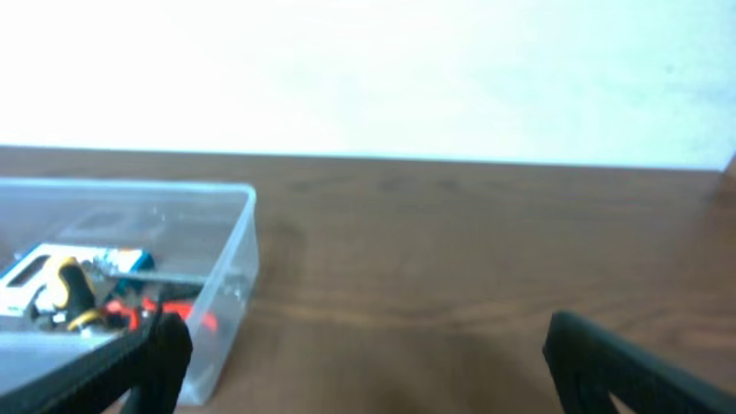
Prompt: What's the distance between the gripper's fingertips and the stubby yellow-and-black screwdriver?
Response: Approx. 32.2cm

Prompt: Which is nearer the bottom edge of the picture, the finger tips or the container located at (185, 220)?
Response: The finger tips

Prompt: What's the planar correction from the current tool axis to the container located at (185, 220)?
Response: Left 19.1cm, down 10.6cm

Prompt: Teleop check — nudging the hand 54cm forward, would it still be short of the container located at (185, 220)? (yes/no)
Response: No

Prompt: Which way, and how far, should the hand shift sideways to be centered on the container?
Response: Left 19.1cm

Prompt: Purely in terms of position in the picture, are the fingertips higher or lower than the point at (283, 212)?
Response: Lower

